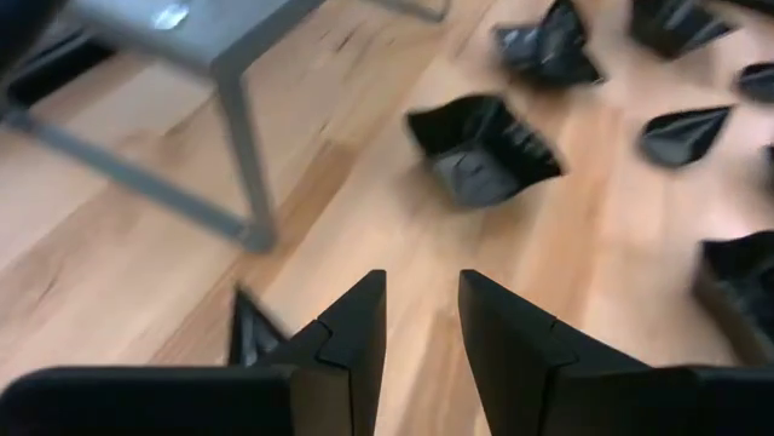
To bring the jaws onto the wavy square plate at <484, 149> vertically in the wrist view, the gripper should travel 0.006 m up.
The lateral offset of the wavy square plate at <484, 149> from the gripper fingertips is 0.061 m to the right.
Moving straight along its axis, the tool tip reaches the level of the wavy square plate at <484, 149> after 0.200 m.
